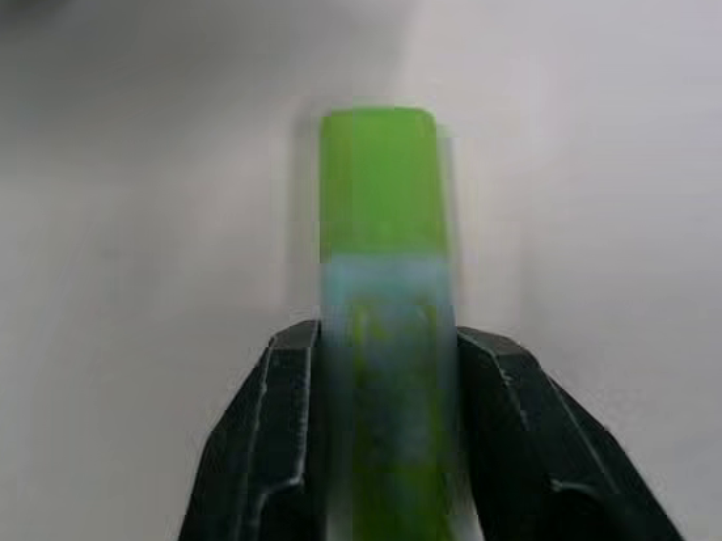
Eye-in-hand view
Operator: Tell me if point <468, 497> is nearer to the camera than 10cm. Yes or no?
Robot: Yes
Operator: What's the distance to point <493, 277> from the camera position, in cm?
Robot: 11.1cm
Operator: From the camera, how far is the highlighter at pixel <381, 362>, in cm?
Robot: 8.4cm
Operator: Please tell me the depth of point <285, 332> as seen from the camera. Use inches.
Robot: 3.4in
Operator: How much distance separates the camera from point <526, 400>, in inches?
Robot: 2.7in
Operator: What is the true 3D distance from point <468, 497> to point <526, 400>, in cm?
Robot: 2.2cm
